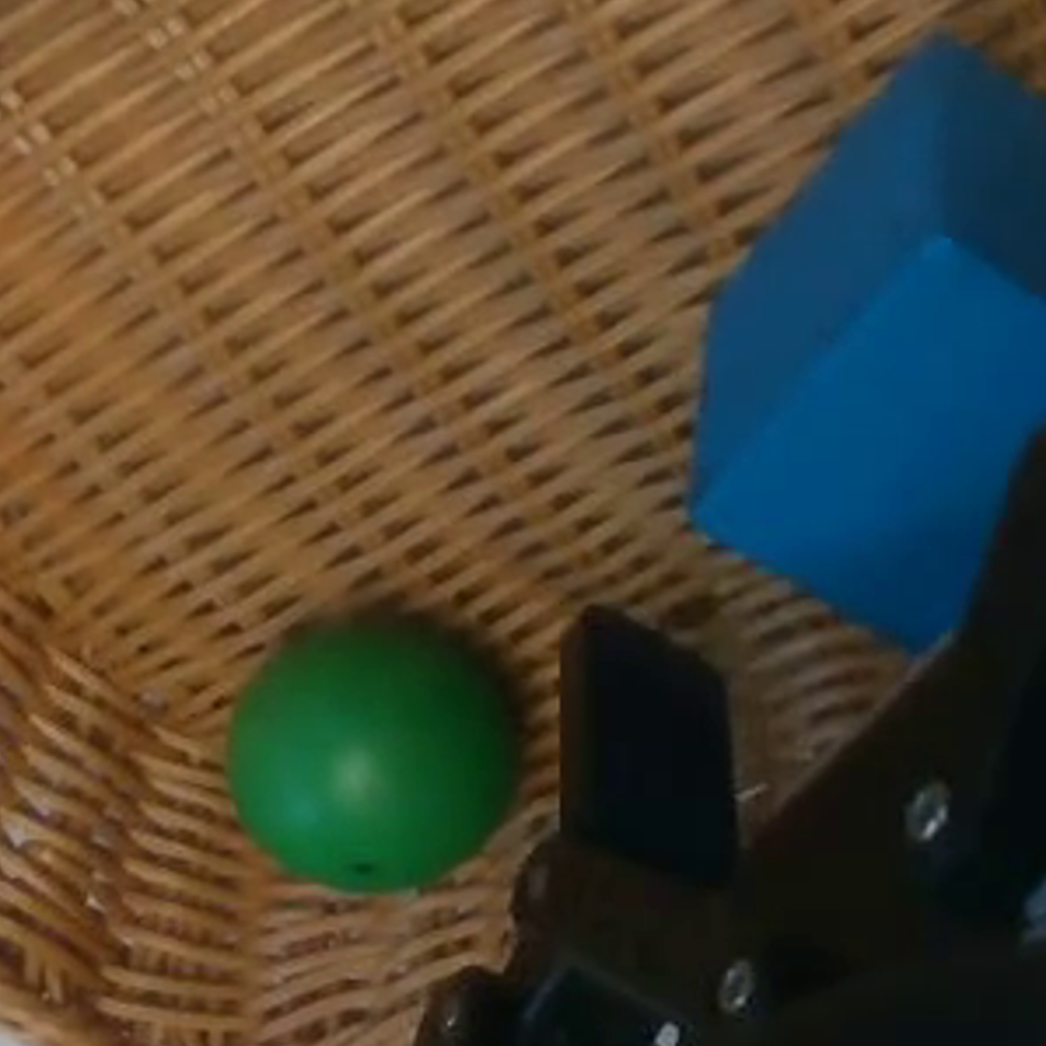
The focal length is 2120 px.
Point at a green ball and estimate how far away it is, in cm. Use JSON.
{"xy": [372, 753], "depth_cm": 31.2}
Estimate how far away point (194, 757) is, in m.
0.368
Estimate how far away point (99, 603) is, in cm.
34.7
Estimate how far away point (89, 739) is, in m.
0.358
